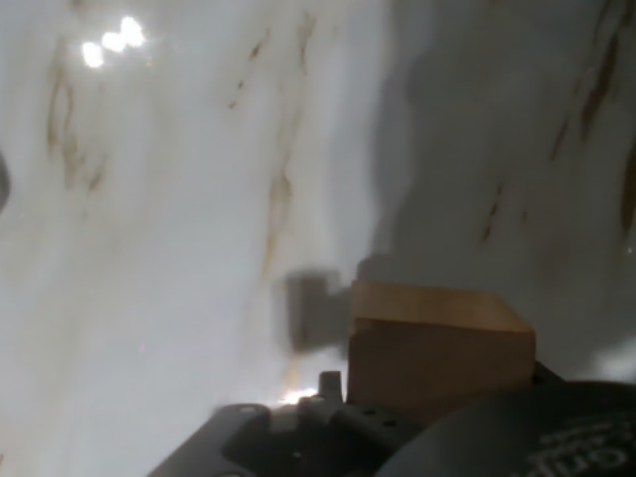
what depth is the point at (378, 153) at
[millimetres] A rough figure will do. Say it as you would aloud. Two hundred seventy-seven millimetres
What's the depth to the point at (9, 107), in millimetres? A rough figure will do. Say it as you would aloud. Two hundred eighty-four millimetres
Depth to the point at (392, 137), please. [millimetres] A rough figure will do. Say it as you would aloud. Two hundred seventy-seven millimetres
I need the actual distance from the point at (411, 133) to the point at (380, 104), not the on-screen one. [millimetres] A rough figure will do. Say it as you would aloud. Twenty millimetres
What's the camera's distance to the point at (113, 70), in millimetres? A rough figure will do. Say it as you would aloud. Two hundred eighty-four millimetres
Is the point at (411, 133) less than 390 millimetres away from where the picture was taken? Yes
distance from the point at (113, 70) to the point at (9, 107), in millimetres? A rough figure will do. Say it as you would aloud. Fifty-one millimetres
Estimate the distance between the camera and the point at (380, 104). [millimetres] A rough figure will do. Say it as you would aloud. Two hundred seventy-eight millimetres
